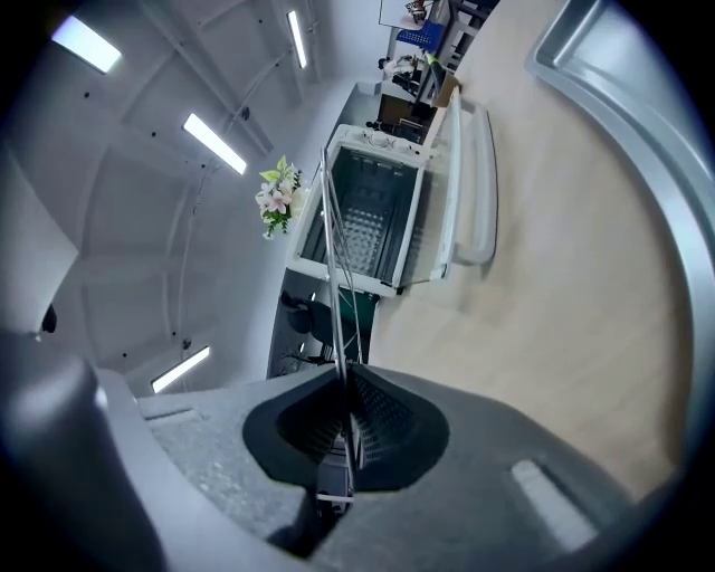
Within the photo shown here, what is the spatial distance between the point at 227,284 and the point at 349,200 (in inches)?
149.50

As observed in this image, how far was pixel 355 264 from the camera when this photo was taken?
0.613 meters

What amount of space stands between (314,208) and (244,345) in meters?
4.200

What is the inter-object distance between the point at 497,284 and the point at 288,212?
50.1 centimetres

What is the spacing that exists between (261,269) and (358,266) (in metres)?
3.253

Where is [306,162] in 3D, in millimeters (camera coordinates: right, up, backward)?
(-1022, 2552, -3105)

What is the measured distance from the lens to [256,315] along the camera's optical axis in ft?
10.888

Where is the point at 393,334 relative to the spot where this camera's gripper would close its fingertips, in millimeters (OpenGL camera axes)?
(94, -65, -259)

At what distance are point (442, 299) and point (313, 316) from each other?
0.660 metres

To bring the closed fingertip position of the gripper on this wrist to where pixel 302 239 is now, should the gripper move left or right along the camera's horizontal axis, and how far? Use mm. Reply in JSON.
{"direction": "left", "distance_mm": 109}

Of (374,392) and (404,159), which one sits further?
(404,159)

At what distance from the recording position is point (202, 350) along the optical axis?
6.917 feet

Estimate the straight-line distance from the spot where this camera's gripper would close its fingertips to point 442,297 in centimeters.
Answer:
17.3

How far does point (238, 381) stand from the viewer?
10.812 feet

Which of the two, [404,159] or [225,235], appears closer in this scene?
[404,159]

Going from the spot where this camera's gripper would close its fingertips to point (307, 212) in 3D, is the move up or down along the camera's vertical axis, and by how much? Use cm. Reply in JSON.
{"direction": "up", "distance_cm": 20.8}

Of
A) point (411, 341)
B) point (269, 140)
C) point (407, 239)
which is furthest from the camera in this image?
point (269, 140)

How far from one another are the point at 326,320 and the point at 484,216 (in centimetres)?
64.8

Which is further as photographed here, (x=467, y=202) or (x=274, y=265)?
(x=274, y=265)

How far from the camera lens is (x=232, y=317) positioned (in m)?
3.271

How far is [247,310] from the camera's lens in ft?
10.806

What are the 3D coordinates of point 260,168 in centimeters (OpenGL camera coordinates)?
(-205.9, 250.8, -303.0)

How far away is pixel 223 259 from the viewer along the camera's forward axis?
312.9 centimetres

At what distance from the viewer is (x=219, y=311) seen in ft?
10.597

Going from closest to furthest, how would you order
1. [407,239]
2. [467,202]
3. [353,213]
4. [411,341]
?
[467,202]
[411,341]
[407,239]
[353,213]

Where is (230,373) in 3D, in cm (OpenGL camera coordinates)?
(-306.5, -226.5, -334.1)

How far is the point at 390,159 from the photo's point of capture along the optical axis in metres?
0.379
